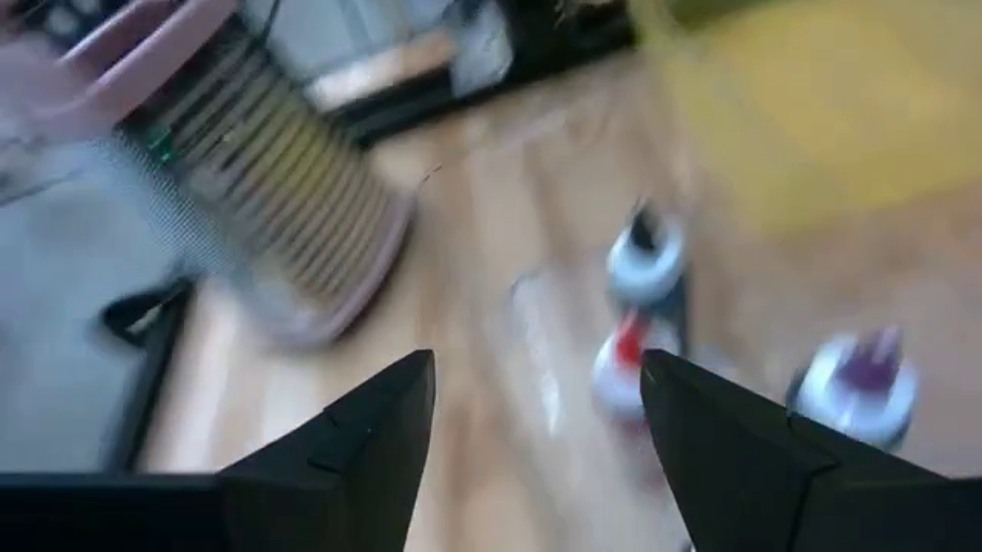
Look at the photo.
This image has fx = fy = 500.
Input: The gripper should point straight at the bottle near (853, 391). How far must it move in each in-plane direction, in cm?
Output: 9.4 right, 2.4 down
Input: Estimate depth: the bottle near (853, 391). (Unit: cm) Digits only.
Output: 14.3
